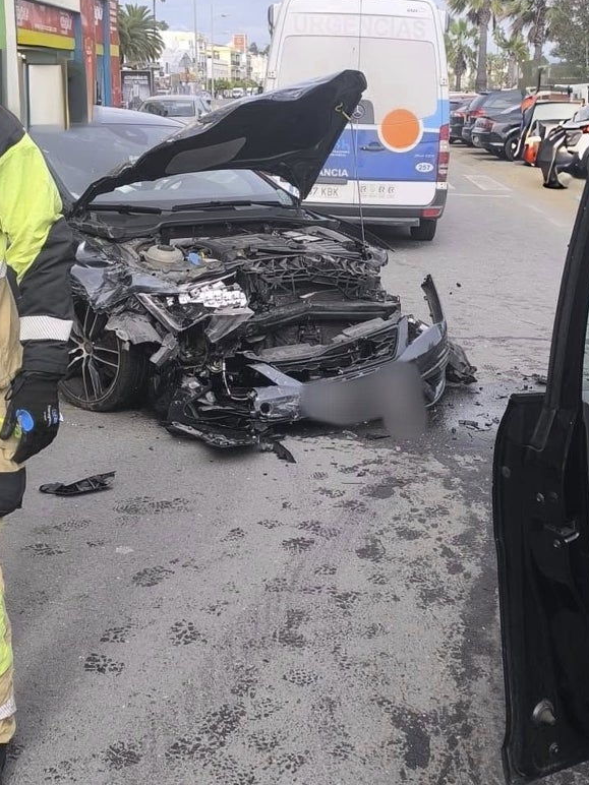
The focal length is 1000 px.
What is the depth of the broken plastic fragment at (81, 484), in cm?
446.9
